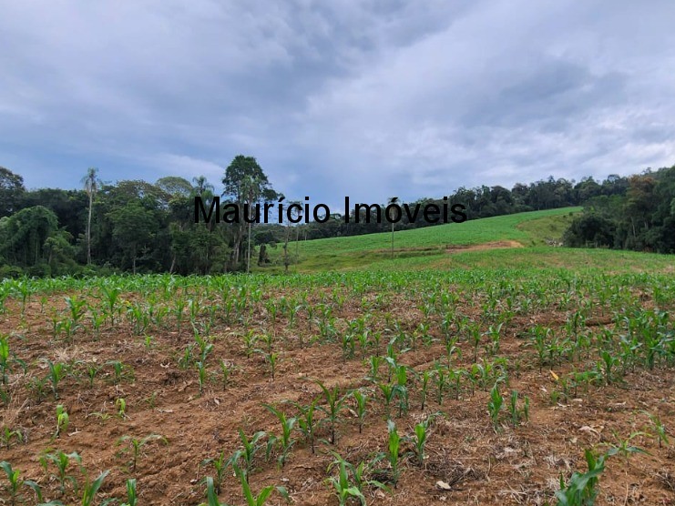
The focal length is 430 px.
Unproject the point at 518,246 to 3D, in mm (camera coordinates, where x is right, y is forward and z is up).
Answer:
(18393, 43782, 531)

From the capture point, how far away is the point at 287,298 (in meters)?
8.94

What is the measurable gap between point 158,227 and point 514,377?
42983mm

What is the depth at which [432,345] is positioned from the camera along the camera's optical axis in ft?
20.2

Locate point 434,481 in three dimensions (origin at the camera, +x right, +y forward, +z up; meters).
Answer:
(0.65, 2.84, -1.54)

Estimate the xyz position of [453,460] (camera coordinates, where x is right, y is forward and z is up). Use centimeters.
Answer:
(83, 307, -151)

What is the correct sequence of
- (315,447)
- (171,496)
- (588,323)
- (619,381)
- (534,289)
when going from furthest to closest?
(534,289)
(588,323)
(619,381)
(315,447)
(171,496)

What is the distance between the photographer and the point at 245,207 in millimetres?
47865

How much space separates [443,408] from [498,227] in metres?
60.9

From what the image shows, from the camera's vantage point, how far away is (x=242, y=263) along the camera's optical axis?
46363mm

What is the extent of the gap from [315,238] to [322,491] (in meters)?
70.2

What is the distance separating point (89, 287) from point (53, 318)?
152 inches

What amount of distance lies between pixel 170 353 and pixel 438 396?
3137mm

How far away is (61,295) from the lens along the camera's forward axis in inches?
328

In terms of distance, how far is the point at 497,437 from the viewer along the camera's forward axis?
3428 millimetres

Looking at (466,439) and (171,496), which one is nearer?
(171,496)

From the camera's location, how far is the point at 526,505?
2565 mm

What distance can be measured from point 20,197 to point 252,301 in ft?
212

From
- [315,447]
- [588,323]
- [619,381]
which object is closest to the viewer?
[315,447]

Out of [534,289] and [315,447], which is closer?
[315,447]

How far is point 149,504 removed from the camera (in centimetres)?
252

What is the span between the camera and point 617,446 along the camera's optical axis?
9.95 feet

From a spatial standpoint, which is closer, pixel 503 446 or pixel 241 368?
pixel 503 446
